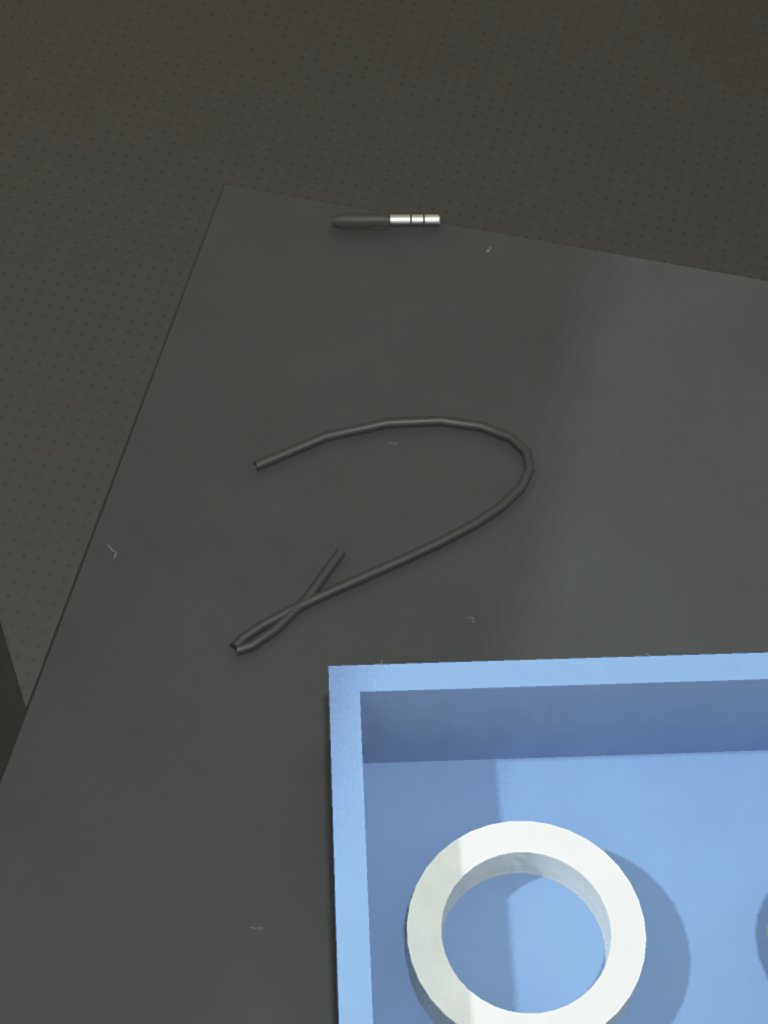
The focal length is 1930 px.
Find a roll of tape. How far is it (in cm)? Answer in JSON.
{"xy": [535, 858], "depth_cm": 88.4}
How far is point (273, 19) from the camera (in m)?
2.393
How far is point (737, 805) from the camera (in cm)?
92.0
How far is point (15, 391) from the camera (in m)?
2.063
